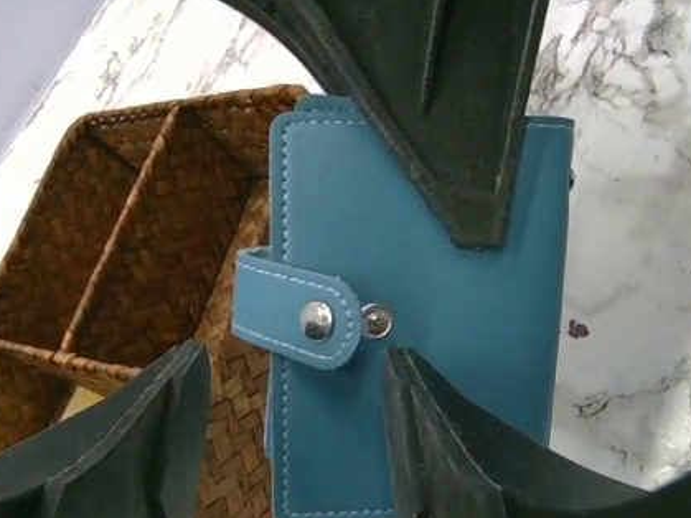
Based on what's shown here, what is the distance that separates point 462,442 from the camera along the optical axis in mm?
89

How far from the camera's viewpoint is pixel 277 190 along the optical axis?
160 mm

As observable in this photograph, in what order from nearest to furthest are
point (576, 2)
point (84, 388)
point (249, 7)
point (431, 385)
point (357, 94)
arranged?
1. point (431, 385)
2. point (357, 94)
3. point (249, 7)
4. point (576, 2)
5. point (84, 388)

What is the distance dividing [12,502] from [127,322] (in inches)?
11.19

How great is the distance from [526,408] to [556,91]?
0.219 metres

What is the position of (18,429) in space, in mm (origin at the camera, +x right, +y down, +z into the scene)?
(-199, 104, 382)

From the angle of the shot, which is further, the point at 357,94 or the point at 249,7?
the point at 249,7

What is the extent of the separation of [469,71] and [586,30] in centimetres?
22.8

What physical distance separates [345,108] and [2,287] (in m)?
0.291

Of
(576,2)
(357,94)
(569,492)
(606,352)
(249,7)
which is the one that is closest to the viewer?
(569,492)

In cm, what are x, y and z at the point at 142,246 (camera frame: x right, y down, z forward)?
(-10.8, -0.6, 33.9)

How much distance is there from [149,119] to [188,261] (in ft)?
0.288

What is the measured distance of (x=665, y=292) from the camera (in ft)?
0.862

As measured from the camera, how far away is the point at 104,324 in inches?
12.59

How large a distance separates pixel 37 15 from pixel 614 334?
61.3 cm

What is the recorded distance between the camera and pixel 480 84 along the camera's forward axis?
15.4 centimetres

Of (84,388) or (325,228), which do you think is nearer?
(325,228)

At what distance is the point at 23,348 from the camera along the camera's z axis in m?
0.317

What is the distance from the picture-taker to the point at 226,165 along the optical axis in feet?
1.285

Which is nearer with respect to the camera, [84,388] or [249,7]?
[249,7]

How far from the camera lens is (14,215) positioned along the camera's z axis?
0.551m

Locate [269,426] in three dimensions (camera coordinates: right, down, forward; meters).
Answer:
(-0.020, 0.043, 0.165)

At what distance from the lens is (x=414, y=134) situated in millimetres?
155
